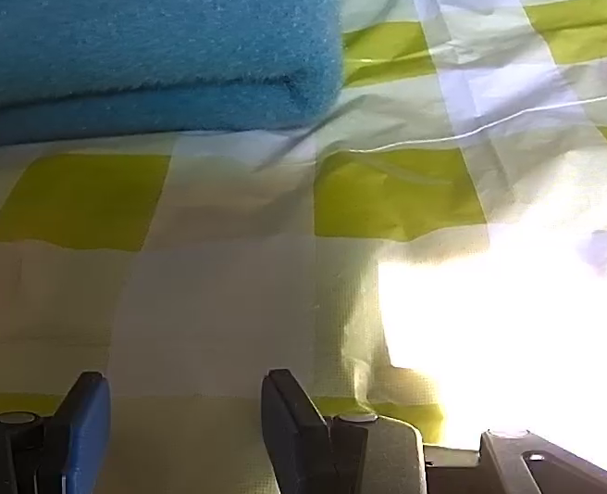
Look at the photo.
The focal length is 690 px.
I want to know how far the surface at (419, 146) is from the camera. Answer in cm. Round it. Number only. 25
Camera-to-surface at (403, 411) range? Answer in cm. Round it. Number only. 17
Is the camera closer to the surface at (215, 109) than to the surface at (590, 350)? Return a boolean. false
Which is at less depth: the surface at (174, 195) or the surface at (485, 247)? surface at (485, 247)
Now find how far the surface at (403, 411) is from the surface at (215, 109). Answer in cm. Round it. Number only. 14
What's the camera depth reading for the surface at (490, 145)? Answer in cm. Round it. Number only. 25
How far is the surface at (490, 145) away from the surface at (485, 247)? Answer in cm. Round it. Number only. 6
